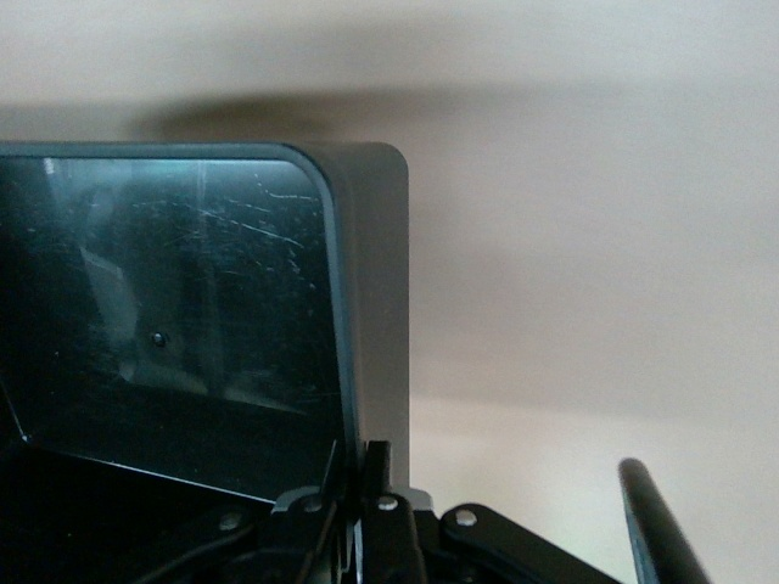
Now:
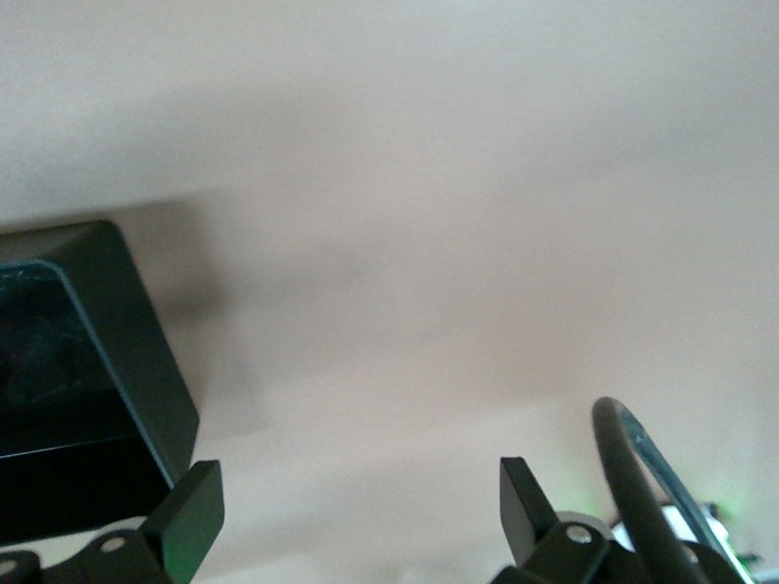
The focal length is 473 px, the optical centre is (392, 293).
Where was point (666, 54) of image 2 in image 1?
[600, 129]
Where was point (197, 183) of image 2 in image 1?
[91, 134]
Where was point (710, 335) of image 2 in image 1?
[610, 449]
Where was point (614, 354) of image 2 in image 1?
[496, 431]
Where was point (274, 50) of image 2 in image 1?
[165, 19]
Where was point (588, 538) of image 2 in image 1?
on the gripper
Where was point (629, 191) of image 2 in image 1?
[535, 270]
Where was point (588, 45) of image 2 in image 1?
[505, 96]
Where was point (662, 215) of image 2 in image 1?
[571, 308]
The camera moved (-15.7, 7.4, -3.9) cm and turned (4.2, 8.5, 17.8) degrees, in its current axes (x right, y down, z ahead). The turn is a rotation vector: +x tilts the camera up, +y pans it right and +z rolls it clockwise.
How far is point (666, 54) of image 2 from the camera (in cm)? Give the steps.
Match in image 1: (600, 129)
Lens distortion: small
With the camera's turn undone = (600, 129) rotated by (-4.2, -8.5, -17.8) degrees = (468, 132)
Parallax in x = 468 - 666 = -198 px
Pixels from centre = 468 - 392 = 76 px
Depth = (focal length · move right - pixels from centre · move ahead) / parallax = (473 · (-15.7) - 76 · (-3.9)) / (-198) = (-7426.1 - (-296.4)) / (-198) = -7129.7 / (-198) = 36.0 cm
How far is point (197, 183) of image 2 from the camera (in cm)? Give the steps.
Match in image 1: (91, 134)
Lens distortion: small
With the camera's turn undone = (91, 134) rotated by (-4.2, -8.5, -17.8) degrees = (-46, 275)
Parallax in x = -46 - 197 = -243 px
Pixels from centre = -46 - 392 = -438 px
Depth = (focal length · move right - pixels from centre · move ahead) / parallax = (473 · (-15.7) - (-438) · (-3.9)) / (-243) = (-7426.1 - 1708.2) / (-243) = -9134.3 / (-243) = 37.6 cm
